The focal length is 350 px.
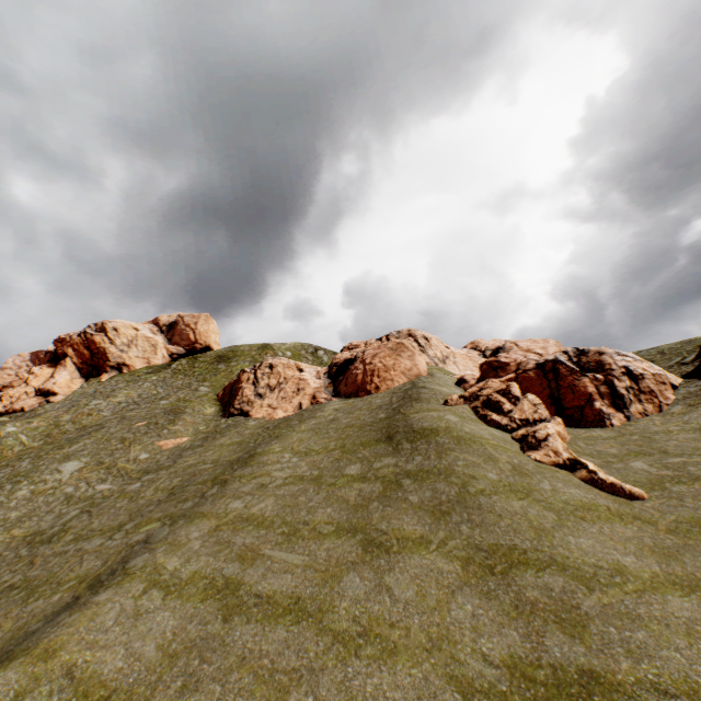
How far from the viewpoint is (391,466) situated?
1591 cm

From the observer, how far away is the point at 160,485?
814 inches

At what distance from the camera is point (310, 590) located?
991cm

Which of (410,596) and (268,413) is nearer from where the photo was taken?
(410,596)

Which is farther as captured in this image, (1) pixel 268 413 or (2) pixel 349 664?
(1) pixel 268 413

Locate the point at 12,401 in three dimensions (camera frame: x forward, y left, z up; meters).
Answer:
(52.00, 50.13, -7.56)

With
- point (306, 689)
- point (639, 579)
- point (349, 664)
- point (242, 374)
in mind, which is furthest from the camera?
point (242, 374)

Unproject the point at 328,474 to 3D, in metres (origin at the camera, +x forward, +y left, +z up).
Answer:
(16.62, 1.07, -5.90)

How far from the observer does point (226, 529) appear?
13.4m

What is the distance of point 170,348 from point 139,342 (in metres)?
5.19

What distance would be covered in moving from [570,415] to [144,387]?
51935 mm

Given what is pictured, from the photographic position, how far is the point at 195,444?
28.2 m

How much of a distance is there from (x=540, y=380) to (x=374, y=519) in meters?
18.4

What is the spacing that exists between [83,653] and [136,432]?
2684 centimetres

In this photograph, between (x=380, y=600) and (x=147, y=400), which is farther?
(x=147, y=400)

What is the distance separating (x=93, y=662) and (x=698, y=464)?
2180cm

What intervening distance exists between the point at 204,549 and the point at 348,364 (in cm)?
2647

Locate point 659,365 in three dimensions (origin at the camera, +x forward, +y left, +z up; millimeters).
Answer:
(30297, -26746, -1278)

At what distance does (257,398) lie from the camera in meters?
36.8

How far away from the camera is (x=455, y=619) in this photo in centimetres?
864

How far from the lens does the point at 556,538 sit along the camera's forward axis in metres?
10.8

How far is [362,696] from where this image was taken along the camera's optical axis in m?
7.11

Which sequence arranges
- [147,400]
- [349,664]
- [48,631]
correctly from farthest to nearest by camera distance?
[147,400] → [48,631] → [349,664]
